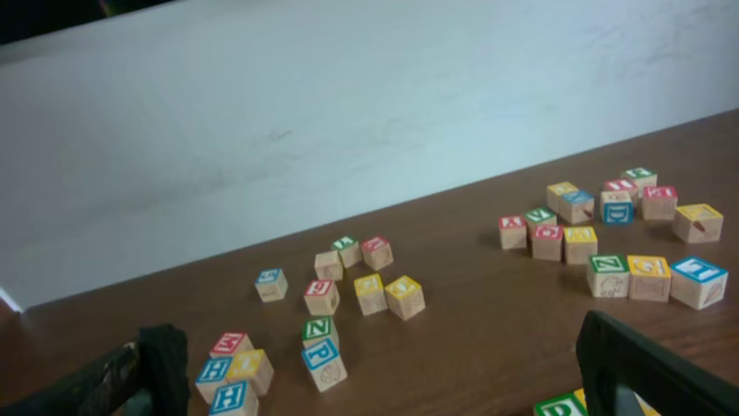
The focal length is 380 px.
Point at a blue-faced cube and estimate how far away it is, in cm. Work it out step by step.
Position in the image: (699, 276)
Edges: (688, 304), (705, 261)
Size in the image = sqrt((705 - 688)^2 + (304 - 261)^2) = 46 px
Actual size: about 4.2 cm
Depth = focal length * actual size / size in the image = 380 * 4.2 / 46 = 34.7 cm
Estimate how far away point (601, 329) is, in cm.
8.2
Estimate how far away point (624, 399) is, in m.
0.080
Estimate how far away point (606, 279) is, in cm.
36.2
